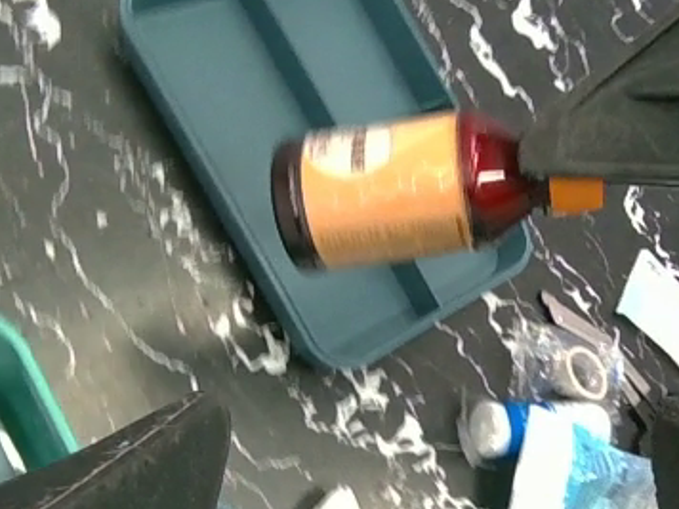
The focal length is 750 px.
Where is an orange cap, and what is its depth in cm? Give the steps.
Position in the image: (575, 195)
Edge pixels: (550, 196), (603, 196)
Apparent size = 603 − 550 = 53 px
Actual size ≈ 1.6 cm
Distance from the camera = focal length × actual size ÷ apparent size = 750 × 1.6 ÷ 53 = 22.6 cm
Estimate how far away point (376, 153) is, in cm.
22.1
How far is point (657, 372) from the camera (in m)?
0.50
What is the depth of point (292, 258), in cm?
23.2
